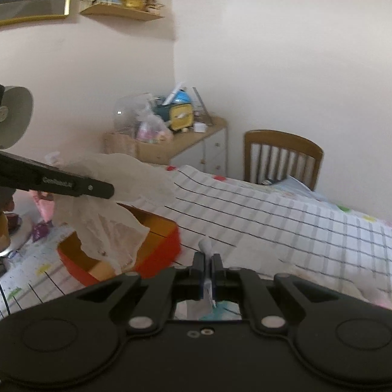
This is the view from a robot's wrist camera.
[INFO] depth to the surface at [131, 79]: 98.4 centimetres.
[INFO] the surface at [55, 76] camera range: 63.7 centimetres.
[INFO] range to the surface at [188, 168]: 69.8 centimetres.
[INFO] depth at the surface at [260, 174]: 127.0 centimetres.
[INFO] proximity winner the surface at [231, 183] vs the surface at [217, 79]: The surface at [231, 183].
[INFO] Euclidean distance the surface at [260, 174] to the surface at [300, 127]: 36.2 centimetres.
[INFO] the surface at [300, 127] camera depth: 107.7 centimetres.
